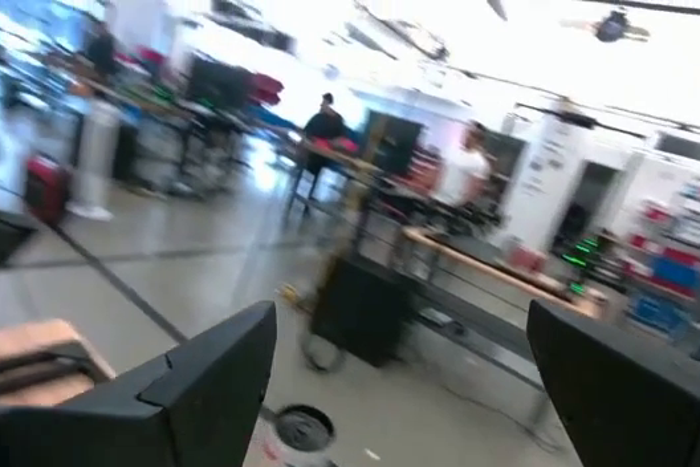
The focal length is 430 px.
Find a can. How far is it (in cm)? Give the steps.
Location: (300, 433)
Opposite edges: (265, 437), (327, 452)
Apparent size = √((327 − 265)² + (452 − 437)²) = 64 px
Physical size ≈ 5.2 cm
Distance from the camera = focal length × physical size / apparent size = 430 × 5.2 / 64 = 34.9 cm
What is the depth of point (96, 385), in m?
0.74
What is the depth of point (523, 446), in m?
2.39
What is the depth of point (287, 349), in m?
2.56
